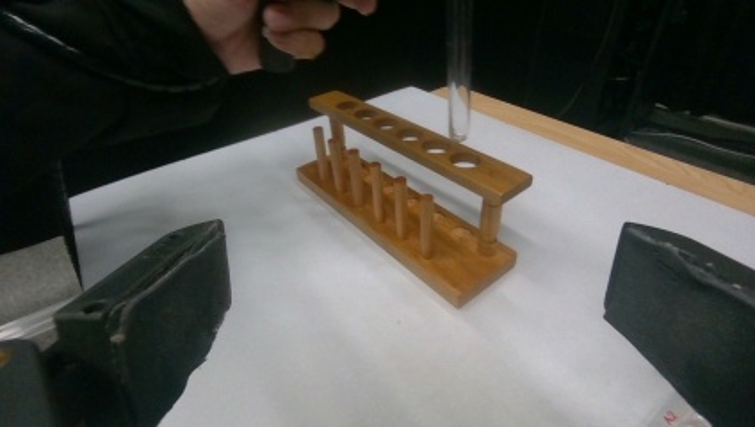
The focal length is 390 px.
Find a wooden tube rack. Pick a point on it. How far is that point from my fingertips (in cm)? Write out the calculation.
Where the fingertips would meet: at (407, 235), depth ≈ 11.2 cm
Wooden tube rack: at (451, 253), depth ≈ 30.6 cm
Ahead = object depth - fingertip depth = 30.6 - 11.2 = 19.4 cm
Right of the fingertips ≈ 5.0 cm
Down from the fingertips ≈ 2.6 cm
Total distance = sqrt(ahead^2 + right^2 + down^2) = sqrt(19.4^2 + 5.0^2 + 2.6^2) = 20.2 cm
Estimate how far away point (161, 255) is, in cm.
7.3
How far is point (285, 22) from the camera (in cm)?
23.3
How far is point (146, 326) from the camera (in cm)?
6.3
